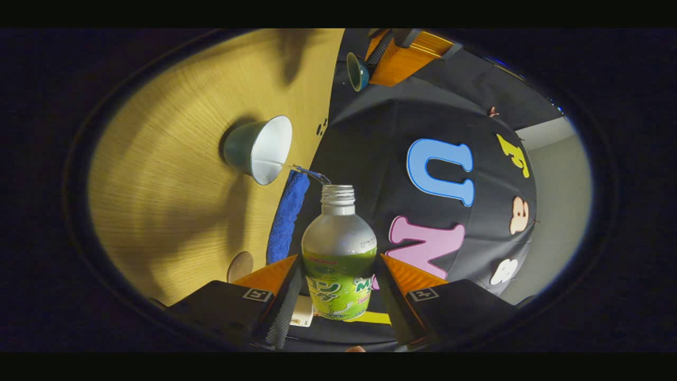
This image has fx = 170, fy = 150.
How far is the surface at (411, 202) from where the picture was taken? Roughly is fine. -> Around 53 centimeters.
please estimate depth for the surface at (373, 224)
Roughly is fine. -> Around 54 centimeters.
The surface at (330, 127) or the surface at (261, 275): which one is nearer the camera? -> The surface at (261, 275).
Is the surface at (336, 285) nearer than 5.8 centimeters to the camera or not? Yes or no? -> No.
